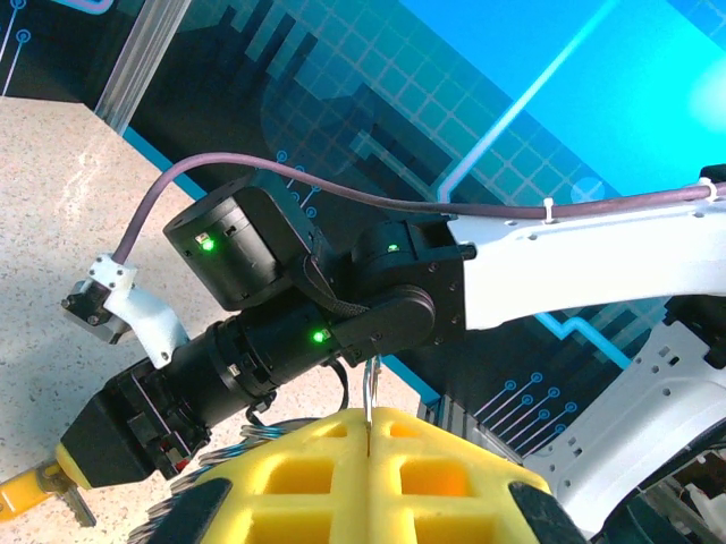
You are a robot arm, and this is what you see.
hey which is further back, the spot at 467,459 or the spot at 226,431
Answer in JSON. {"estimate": "spot at 226,431"}
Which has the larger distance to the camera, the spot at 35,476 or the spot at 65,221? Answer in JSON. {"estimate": "spot at 65,221"}
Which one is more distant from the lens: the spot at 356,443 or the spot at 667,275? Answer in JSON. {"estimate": "spot at 667,275"}
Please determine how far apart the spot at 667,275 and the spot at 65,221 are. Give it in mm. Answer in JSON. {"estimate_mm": 552}
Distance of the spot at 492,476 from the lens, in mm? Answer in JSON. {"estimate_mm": 65}
